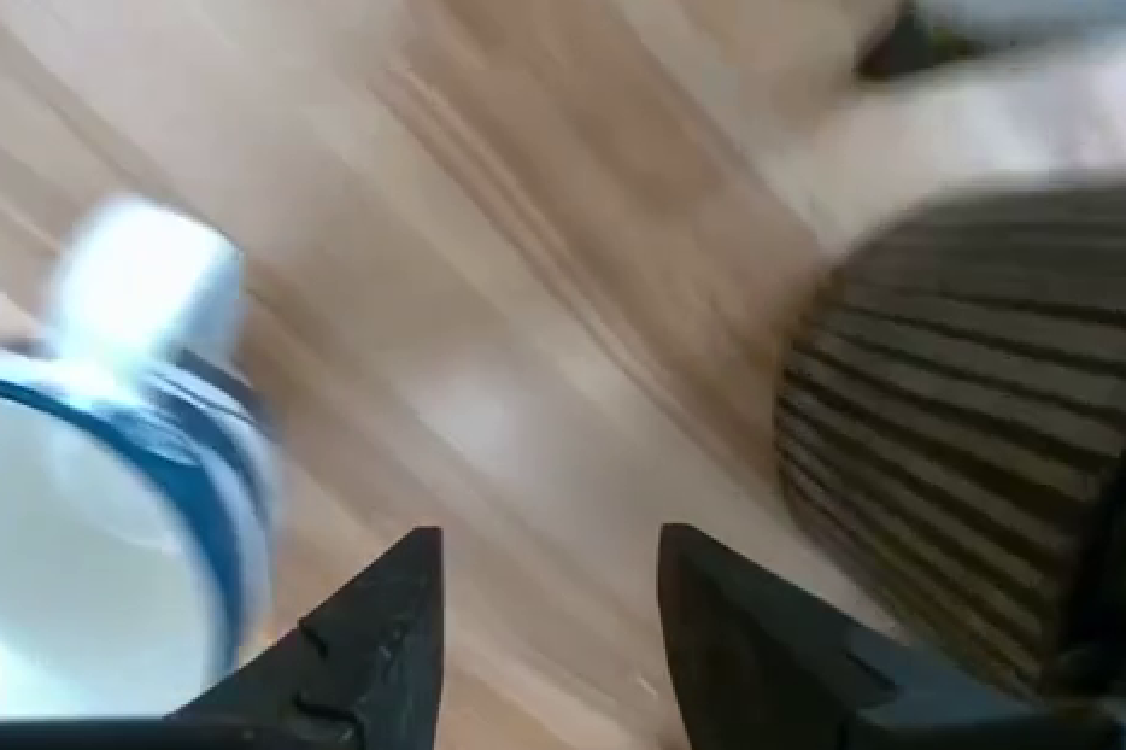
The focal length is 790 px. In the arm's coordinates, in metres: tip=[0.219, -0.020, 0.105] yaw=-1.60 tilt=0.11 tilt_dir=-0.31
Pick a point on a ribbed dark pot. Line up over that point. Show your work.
Ribbed dark pot: at (1009, 343)
Spot straight below the gripper: (510, 387)
Gap right in the image ≈ 0.090 m
Gap up in the image ≈ 0.024 m
Image right, in the arm's axes = (cos(yaw), sin(yaw)) = (cos(-1.60), sin(-1.60)) = (-0.029, -1.000)
Image up, in the arm's axes = (-sin(yaw), cos(yaw)) = (1.000, -0.029)
Move = gap right · image right + gap up · image up = 0.090 · (-0.029, -1.000) + 0.024 · (1.000, -0.029) = (0.021, -0.091) m
Target = tip + move = (0.219, -0.020) + (0.021, -0.091) = (0.240, -0.111) m
Length of the move = √(0.021² + (-0.091)²) = 0.093 m
Lined up to begin with (within 0.02 m)? 0.093 ≥ 0.02, so no
